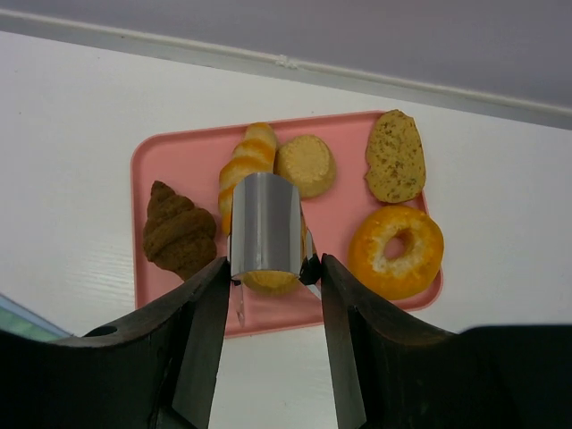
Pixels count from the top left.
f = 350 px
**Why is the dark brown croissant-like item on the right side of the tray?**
It's actually on the left side of the tray, not the right.

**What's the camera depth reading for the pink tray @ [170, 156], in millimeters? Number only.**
384

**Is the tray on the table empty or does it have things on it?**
Has things on it

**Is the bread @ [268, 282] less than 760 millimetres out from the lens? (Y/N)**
Y

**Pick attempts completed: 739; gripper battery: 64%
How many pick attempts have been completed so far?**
So far, 739 pick attempts have been completed.

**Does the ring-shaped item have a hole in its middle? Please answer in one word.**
Yes

